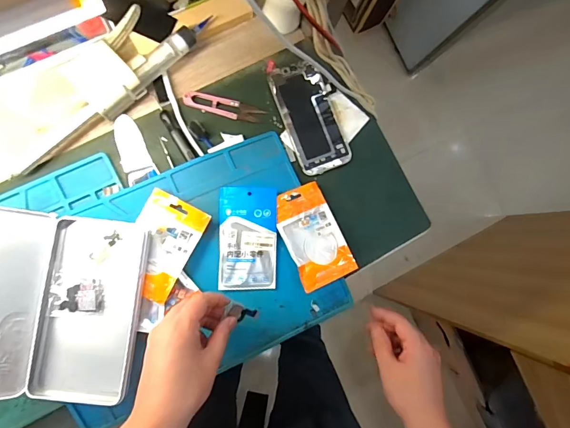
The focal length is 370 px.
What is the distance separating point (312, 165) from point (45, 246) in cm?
32.4

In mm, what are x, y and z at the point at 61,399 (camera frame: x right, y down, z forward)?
(-246, 205, 412)

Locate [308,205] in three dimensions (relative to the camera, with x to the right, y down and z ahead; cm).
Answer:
(3.0, -1.1, 47.3)

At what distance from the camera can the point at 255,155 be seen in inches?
18.57

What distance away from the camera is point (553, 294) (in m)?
0.79

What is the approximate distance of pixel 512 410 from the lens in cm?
105.1

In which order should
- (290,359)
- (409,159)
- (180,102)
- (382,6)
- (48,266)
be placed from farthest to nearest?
(409,159)
(382,6)
(290,359)
(180,102)
(48,266)

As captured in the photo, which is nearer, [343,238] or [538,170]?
[343,238]

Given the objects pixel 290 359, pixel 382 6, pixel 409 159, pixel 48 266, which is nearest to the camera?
pixel 48 266

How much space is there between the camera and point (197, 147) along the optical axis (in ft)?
1.51

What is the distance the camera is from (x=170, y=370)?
33.2cm

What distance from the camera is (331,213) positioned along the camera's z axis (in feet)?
1.57

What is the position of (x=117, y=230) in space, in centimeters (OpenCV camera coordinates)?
(-19.3, 2.0, 43.2)

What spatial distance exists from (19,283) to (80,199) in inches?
4.33

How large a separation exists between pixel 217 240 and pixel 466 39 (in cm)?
121.6

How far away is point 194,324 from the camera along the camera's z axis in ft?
1.17

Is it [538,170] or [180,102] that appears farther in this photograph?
[538,170]

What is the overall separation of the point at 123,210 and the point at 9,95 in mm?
188

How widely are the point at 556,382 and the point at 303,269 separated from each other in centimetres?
46.2

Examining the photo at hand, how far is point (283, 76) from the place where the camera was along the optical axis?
0.49 metres

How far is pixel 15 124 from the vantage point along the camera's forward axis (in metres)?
0.44

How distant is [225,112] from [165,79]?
82 mm

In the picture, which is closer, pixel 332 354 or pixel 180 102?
pixel 180 102
